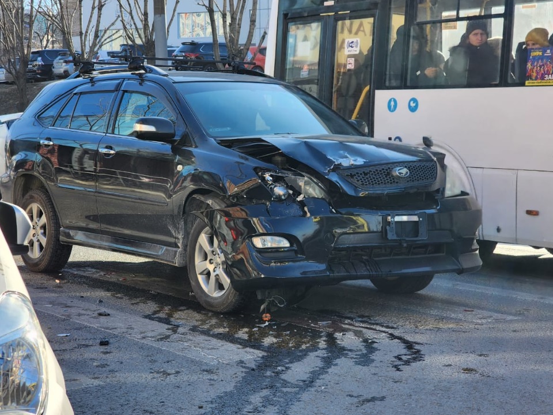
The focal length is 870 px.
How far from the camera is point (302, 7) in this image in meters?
10.9

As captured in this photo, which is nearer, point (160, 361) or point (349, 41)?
point (160, 361)

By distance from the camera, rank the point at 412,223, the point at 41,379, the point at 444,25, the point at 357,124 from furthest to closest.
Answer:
the point at 444,25 > the point at 357,124 > the point at 412,223 > the point at 41,379

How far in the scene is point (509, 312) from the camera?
6.60 m

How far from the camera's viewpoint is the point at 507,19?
8567 millimetres

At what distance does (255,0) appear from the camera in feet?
59.0

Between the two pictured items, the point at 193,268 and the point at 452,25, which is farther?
the point at 452,25

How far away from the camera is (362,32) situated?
33.2ft

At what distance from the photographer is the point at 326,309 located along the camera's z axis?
660cm

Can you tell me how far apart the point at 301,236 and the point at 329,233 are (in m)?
0.20

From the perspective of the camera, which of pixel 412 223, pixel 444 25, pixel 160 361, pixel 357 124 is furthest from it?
pixel 444 25

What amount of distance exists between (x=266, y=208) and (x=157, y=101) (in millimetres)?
1807

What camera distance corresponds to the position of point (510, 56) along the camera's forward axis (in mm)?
8552

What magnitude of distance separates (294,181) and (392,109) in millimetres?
4089

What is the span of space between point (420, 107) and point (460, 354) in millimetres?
4567

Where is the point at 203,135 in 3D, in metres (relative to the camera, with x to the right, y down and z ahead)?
(-0.55, -0.54, 6.54)

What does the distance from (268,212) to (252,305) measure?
1091 mm

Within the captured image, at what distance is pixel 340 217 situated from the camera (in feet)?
19.3

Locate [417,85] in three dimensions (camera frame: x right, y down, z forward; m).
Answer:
(1.53, -1.32, 9.45)

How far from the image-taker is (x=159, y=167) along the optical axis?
6757mm

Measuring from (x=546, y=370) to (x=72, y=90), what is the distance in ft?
16.9

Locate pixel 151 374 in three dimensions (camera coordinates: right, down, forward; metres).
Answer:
(-0.69, 0.93, 4.84)
